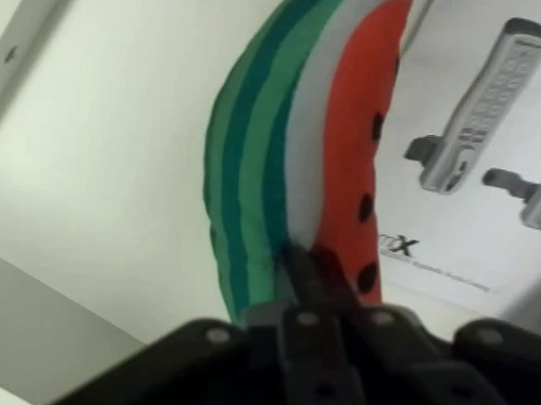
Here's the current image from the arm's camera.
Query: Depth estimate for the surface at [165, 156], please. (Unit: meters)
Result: Approximately 0.359 meters
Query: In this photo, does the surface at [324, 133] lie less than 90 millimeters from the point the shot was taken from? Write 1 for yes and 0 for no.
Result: 0
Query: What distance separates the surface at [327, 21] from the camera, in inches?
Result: Approximately 6.5 inches
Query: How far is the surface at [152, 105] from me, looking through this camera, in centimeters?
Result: Approximately 34.5 centimeters
